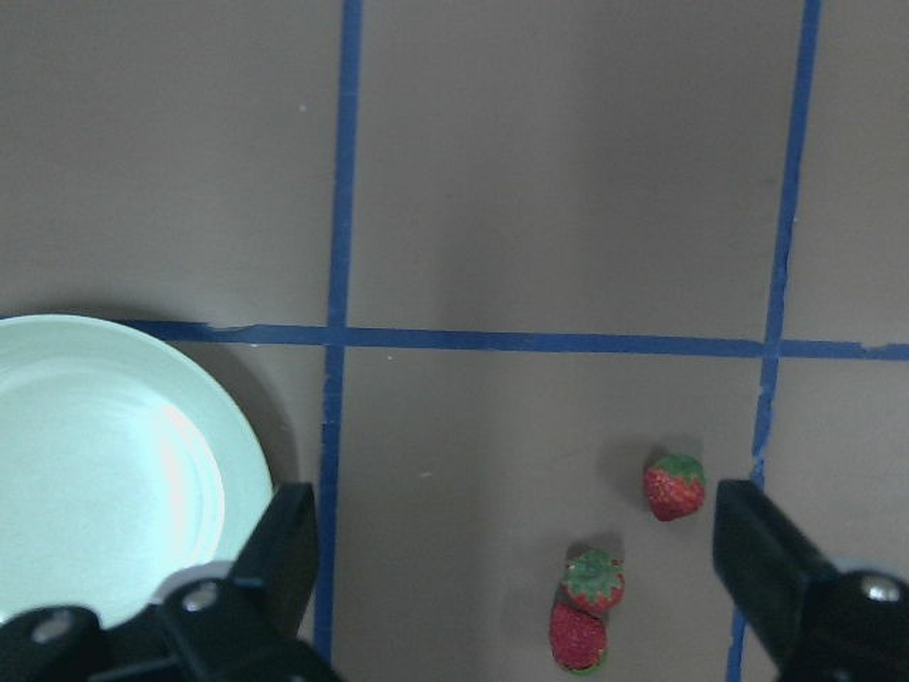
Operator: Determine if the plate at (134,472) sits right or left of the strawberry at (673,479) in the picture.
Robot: Left
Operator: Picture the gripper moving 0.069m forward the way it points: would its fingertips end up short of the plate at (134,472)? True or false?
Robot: True
